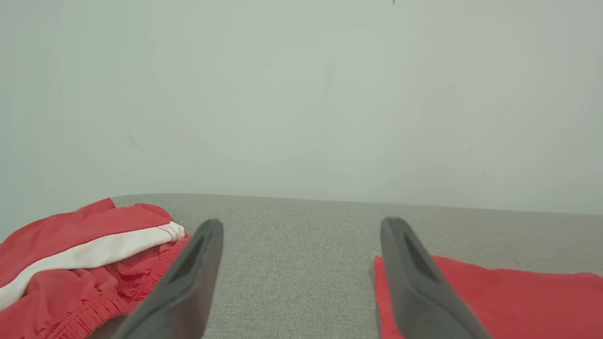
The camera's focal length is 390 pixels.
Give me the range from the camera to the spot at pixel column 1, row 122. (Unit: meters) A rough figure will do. 0.64
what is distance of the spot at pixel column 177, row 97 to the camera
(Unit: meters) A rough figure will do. 0.62
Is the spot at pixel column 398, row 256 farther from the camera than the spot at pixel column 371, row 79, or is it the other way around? spot at pixel column 371, row 79
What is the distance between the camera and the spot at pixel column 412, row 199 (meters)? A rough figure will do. 0.65
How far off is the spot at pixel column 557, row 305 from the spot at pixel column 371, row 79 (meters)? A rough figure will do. 0.41
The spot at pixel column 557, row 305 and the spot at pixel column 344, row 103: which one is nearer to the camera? spot at pixel column 557, row 305
